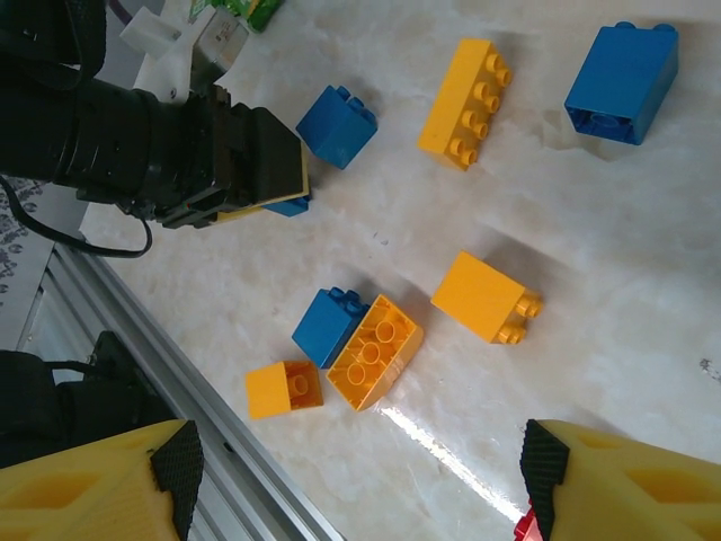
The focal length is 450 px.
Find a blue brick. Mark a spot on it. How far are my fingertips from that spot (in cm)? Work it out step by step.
Where the fingertips would meet: pixel (363, 442), depth ≈ 9.3 cm
Blue brick: pixel (629, 70), depth ≈ 19.0 cm
Forward = object depth - fingertip depth = 19.0 - 9.3 = 9.7 cm
Right of the fingertips ≈ 11.6 cm
Down from the fingertips ≈ -12.4 cm
Straight-line distance = sqrt(forward^2 + right^2 + down^2) = sqrt(9.7^2 + 11.6^2 + (-12.4)^2) = 19.6 cm
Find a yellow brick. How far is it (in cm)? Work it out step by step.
Pixel: (487, 301)
Opposite edges: (445, 276), (524, 325)
Size in the image = sqrt((524 - 445)^2 + (325 - 276)^2) = 93 px
Actual size ≈ 4.6 cm
Depth = focal length * actual size / size in the image = 450 * 4.6 / 93 = 22.3 cm
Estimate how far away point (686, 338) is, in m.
0.191
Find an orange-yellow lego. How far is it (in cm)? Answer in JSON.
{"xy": [477, 79], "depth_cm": 23.4}
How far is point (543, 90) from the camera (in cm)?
24.3
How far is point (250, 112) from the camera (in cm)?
26.5
